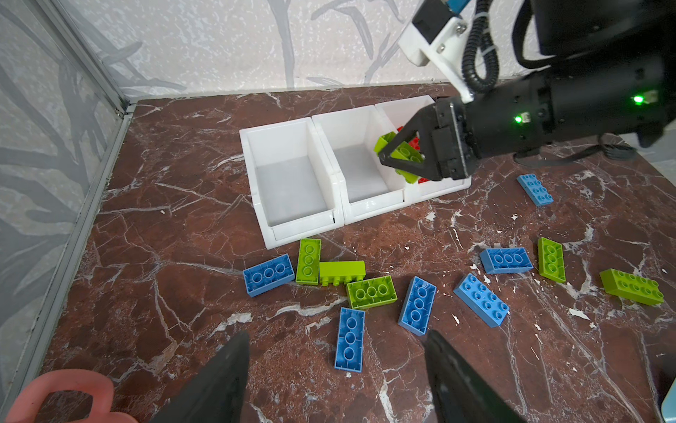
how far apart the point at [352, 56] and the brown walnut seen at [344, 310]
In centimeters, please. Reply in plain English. The camera can't see the brown walnut from here.
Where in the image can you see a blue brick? [349, 338]
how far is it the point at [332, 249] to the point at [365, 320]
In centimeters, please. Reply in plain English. The estimated distance from the point at [365, 320] to the point at [332, 249] is 10.8 centimetres.
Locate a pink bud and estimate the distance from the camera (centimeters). I don't see the pink bud anywhere in the frame.
